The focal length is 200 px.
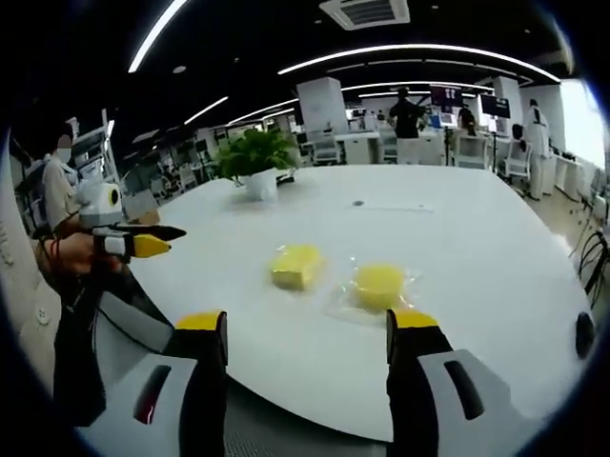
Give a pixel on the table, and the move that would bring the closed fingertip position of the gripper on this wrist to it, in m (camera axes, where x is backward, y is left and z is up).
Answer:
(477, 228), offset (-0.261, -0.439, 0.046)

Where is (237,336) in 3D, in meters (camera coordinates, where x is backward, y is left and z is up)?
(-0.287, 0.114, -0.187)

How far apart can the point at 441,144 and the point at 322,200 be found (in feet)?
9.671

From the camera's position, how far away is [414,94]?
14.307 ft

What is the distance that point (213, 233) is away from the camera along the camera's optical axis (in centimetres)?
68.6

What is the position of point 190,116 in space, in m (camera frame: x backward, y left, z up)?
(-4.717, 3.510, 3.299)

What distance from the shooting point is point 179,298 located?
0.390m

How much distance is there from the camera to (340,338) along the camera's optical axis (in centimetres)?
25.9

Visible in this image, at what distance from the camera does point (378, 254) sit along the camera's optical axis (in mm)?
410

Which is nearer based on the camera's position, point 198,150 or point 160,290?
point 160,290

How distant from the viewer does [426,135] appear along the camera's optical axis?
2414 millimetres

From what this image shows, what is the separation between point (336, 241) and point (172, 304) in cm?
43.7

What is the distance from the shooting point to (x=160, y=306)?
1.206 feet

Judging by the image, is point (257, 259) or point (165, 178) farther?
point (165, 178)

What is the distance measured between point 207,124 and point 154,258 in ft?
19.888

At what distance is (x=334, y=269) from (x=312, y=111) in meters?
5.676

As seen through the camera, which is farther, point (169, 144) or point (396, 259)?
point (169, 144)

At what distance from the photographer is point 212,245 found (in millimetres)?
603
